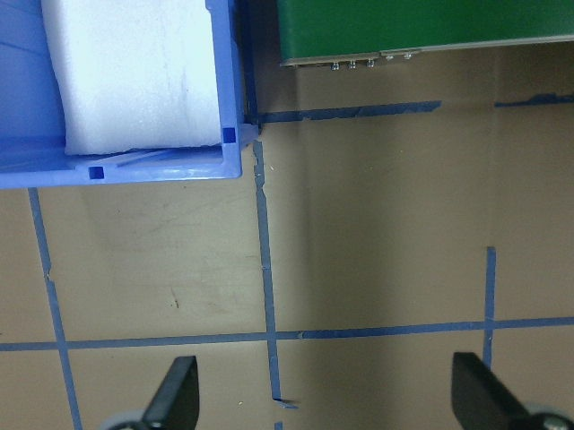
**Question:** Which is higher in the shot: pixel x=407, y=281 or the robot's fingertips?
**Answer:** Pixel x=407, y=281 is higher in the shot.

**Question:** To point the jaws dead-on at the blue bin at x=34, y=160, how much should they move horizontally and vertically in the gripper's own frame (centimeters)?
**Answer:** It's 23.3 centimeters to the left and 8.3 centimeters up in the gripper's frame.

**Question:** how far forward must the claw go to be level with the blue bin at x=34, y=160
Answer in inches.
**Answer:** Roughly 8.1 inches ahead of the tips.

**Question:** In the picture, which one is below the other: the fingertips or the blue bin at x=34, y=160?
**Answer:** The fingertips appear below the blue bin at x=34, y=160 in the picture.

